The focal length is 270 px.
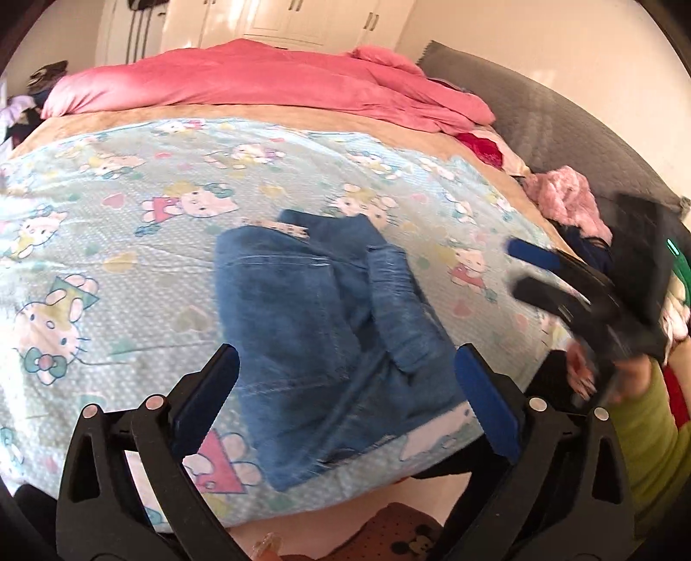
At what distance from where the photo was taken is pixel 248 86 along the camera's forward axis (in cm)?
55.0

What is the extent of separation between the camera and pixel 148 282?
7.34 inches

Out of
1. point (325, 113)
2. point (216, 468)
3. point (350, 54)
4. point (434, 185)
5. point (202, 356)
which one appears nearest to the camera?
point (216, 468)

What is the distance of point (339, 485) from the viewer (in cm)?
14.9

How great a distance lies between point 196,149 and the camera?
0.35 m

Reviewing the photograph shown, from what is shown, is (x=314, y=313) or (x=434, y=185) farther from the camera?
(x=434, y=185)

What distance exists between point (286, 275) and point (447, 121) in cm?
122.0

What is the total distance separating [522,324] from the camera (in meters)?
0.30

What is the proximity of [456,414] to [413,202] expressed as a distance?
336 millimetres

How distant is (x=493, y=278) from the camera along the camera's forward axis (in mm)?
337

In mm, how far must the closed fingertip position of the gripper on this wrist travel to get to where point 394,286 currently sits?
74

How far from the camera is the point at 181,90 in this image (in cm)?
46.1

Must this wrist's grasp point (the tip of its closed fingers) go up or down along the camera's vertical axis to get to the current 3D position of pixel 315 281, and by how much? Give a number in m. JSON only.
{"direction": "up", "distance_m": 0.030}

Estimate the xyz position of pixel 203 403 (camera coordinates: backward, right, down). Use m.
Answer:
(-0.074, -0.048, 0.044)

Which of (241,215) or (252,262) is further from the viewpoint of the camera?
(241,215)

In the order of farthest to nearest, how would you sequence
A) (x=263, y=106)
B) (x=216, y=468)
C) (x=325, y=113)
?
(x=325, y=113)
(x=263, y=106)
(x=216, y=468)

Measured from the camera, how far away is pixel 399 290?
0.619 ft

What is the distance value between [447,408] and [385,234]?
22.1 centimetres

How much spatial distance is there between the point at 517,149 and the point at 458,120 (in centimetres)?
43.3

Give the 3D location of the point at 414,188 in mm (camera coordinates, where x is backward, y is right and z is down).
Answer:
(-472, 132, -163)

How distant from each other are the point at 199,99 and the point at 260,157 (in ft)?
1.27

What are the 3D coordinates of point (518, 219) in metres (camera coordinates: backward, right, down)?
(-0.565, 0.442, -0.143)

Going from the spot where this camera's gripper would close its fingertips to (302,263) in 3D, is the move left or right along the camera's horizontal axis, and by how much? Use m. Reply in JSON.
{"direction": "left", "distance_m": 0.033}

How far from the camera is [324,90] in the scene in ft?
2.21

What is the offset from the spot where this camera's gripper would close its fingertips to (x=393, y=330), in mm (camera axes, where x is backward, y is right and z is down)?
(-50, 34, 4)

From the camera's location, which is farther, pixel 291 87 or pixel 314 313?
pixel 291 87

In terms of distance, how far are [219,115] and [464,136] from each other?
1116 mm
